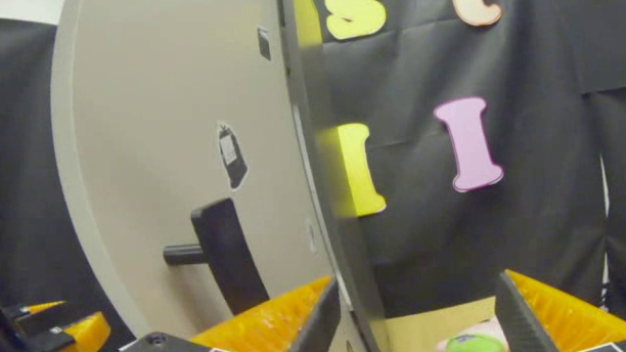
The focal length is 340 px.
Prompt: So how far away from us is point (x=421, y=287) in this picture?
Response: 0.912 meters

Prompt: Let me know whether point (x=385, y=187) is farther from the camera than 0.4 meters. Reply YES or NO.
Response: YES

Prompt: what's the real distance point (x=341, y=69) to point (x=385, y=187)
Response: 0.417 meters

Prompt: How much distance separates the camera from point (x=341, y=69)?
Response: 0.921 meters

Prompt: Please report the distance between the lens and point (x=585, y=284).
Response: 0.744 meters

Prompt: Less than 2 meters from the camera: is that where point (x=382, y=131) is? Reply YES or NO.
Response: YES

